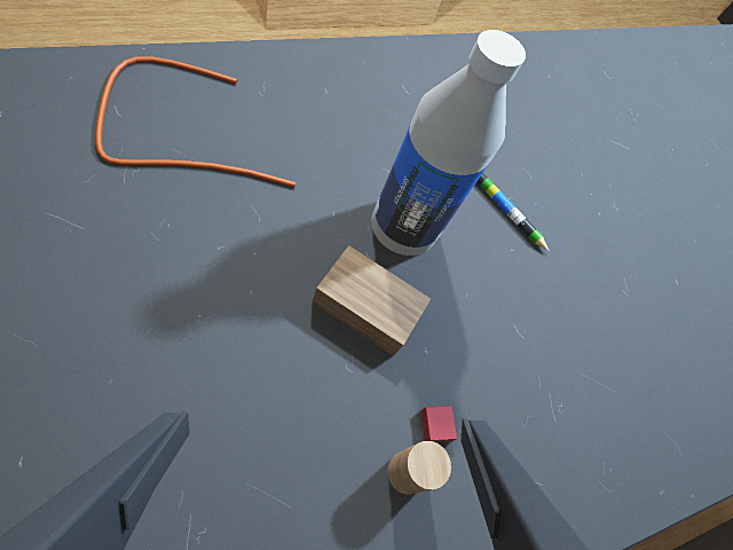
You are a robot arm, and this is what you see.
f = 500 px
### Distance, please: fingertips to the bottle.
0.239 m.

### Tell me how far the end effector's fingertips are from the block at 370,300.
0.257 m.

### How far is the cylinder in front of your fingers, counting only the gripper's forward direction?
0.161 m.

